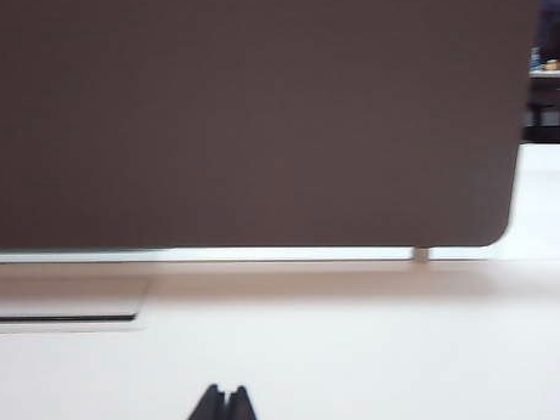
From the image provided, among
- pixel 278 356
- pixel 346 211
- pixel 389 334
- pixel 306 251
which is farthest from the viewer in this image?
pixel 306 251

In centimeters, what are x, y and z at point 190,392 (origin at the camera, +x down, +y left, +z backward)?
(14.1, 6.9, -43.1)

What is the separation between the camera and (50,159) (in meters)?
0.599

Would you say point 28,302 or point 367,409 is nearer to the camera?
point 367,409

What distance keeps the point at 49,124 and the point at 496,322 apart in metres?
0.500

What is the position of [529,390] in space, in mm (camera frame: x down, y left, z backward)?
(143, -198, -444)

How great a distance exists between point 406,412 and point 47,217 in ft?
1.438

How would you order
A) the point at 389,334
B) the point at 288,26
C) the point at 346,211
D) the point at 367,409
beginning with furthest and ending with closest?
the point at 346,211, the point at 288,26, the point at 389,334, the point at 367,409

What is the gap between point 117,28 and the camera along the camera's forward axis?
549 mm

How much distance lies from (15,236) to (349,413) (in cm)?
43.5

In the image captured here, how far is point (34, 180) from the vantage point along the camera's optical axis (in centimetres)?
60.8

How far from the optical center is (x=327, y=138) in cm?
60.6

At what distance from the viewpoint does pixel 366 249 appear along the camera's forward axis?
2.388 ft

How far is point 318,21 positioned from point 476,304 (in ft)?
1.107

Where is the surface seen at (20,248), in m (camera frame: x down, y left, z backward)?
(0.044, 0.299, -0.641)

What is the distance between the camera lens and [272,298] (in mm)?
587

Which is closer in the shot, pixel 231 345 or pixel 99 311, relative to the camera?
pixel 231 345

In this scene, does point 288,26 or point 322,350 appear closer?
point 322,350

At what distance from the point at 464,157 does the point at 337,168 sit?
14.5 cm

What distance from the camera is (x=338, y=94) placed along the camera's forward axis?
1.926ft

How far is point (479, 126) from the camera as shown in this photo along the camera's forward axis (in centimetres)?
61.0

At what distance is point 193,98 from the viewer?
58.0cm

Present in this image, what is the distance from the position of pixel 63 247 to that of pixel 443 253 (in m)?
0.470
